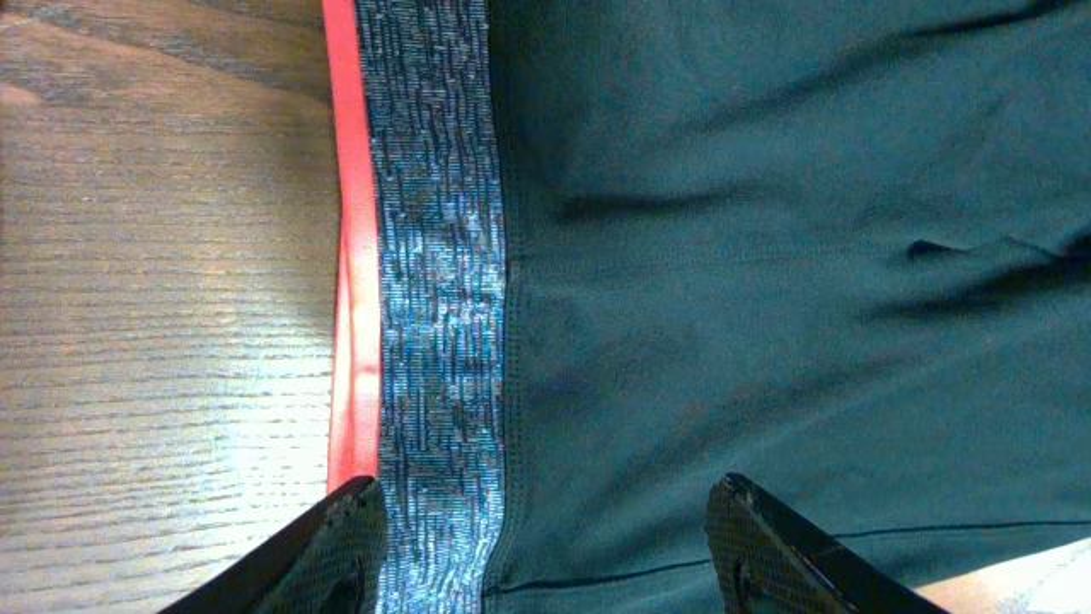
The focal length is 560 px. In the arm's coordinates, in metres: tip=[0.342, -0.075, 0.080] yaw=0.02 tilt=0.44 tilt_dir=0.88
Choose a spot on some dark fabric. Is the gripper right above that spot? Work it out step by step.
Dark fabric: at (796, 167)
Going straight down, the gripper lands at: (468, 379)
Error right in the picture ≈ 0.120 m
Error up in the picture ≈ 0.072 m
Picture right, in the arm's axes = (cos(yaw), sin(yaw)) = (cos(0.02), sin(0.02)) = (1.000, 0.020)
Picture up, in the arm's axes = (-sin(yaw), cos(yaw)) = (-0.020, 1.000)
Move = error right × picture right + error up × picture up = 0.120 × (1.000, 0.020) + 0.072 × (-0.020, 1.000) = (0.119, 0.074) m
Target = tip + move = (0.342, -0.075) + (0.119, 0.074) = (0.461, -0.001) m
Length of the move = √(0.119² + 0.074²) = 0.140 m
Lined up (within 0.02 m)? 0.140 ≥ 0.02, so no
